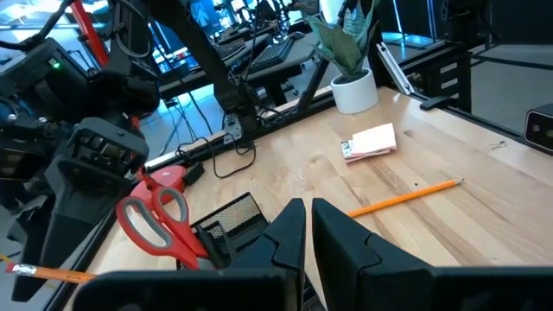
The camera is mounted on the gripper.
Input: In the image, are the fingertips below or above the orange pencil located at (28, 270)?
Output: above
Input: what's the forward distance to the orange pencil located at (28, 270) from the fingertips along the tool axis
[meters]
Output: 0.069 m
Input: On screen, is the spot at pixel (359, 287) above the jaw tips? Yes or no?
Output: no
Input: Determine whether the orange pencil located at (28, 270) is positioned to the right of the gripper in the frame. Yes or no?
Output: no
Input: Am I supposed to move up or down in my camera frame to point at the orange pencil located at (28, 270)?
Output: down
